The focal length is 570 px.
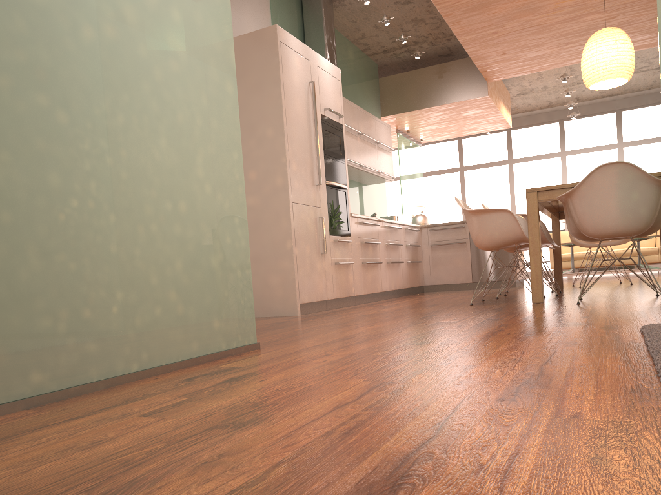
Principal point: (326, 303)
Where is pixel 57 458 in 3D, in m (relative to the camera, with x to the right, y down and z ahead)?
(-0.47, 0.27, 0.99)

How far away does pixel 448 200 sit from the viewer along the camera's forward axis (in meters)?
12.5

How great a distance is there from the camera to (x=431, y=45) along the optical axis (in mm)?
7882

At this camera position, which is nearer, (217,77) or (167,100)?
(167,100)

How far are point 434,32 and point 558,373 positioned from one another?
713 cm

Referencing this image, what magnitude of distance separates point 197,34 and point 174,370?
50.3 inches

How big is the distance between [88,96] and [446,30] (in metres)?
6.83

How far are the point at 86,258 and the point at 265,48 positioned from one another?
3.39 m

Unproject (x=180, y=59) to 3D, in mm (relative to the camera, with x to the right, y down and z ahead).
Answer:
(-531, -887, 2075)

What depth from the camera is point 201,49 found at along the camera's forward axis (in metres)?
2.19

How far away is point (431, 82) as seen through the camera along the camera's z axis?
812 centimetres

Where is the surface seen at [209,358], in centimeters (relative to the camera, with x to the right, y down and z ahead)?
(-44, 21, 213)

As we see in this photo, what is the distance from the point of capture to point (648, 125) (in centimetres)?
1077

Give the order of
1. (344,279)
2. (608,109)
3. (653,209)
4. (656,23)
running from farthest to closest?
(608,109) → (656,23) → (344,279) → (653,209)

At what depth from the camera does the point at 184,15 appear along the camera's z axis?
6.92 feet

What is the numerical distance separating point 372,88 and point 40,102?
7282 mm

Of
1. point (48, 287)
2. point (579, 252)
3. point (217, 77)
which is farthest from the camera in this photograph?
point (579, 252)

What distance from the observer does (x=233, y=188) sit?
234cm

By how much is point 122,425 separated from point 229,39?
1773mm

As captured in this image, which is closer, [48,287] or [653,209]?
[48,287]

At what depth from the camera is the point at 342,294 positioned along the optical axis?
528 cm

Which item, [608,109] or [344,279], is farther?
[608,109]

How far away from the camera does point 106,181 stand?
174cm
